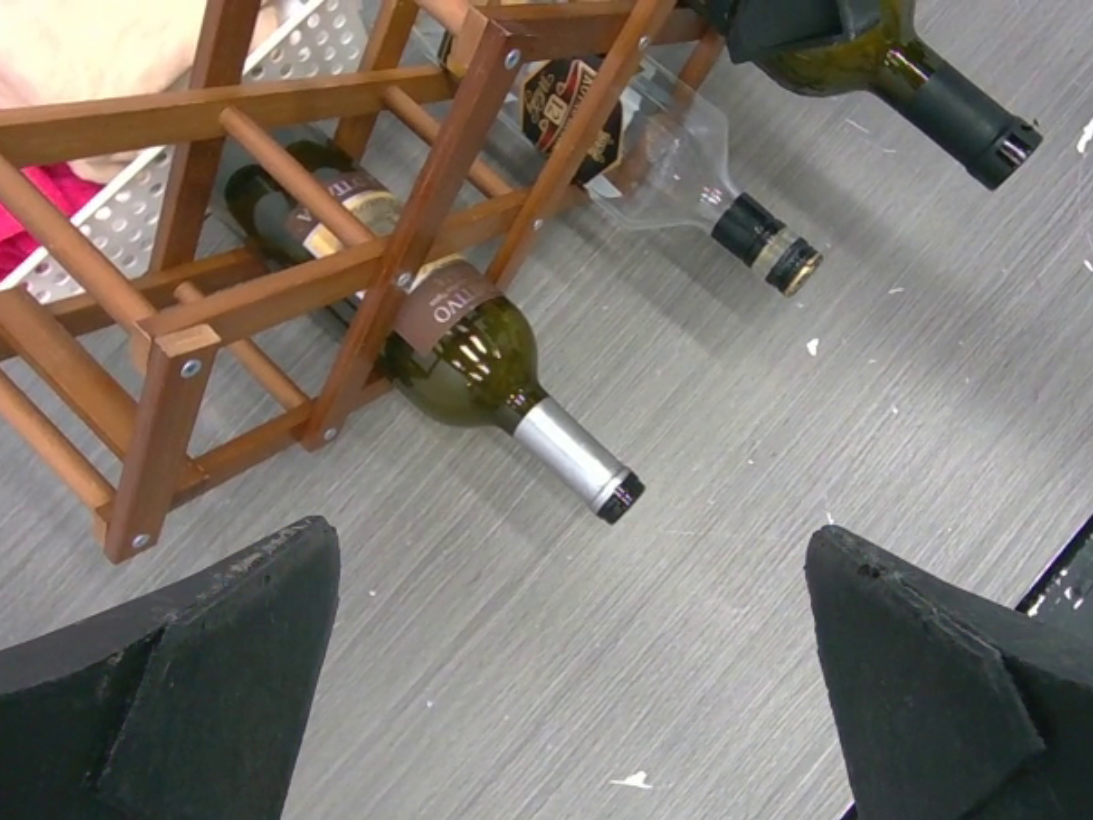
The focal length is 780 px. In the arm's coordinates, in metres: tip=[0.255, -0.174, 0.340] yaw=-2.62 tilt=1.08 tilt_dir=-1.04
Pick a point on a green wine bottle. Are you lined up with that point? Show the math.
Green wine bottle: pixel (456, 361)
Spot straight below the gripper: (594, 579)
Gap right in the picture ≈ -0.064 m
Gap up in the picture ≈ 0.101 m
Picture right, in the arm's axes = (cos(yaw), sin(yaw)) = (cos(-2.62), sin(-2.62)) = (-0.867, -0.498)
Picture up, in the arm's axes = (-sin(yaw), cos(yaw)) = (0.498, -0.867)
Move = gap right · picture right + gap up · picture up = -0.064 · (-0.867, -0.498) + 0.101 · (0.498, -0.867) = (0.106, -0.056) m
New position = tip + move = (0.255, -0.174) + (0.106, -0.056) = (0.361, -0.230) m
Length of the move = √(0.106² + (-0.056)²) = 0.120 m
Lined up (within 0.02 m)? 0.120 ≥ 0.02, so no
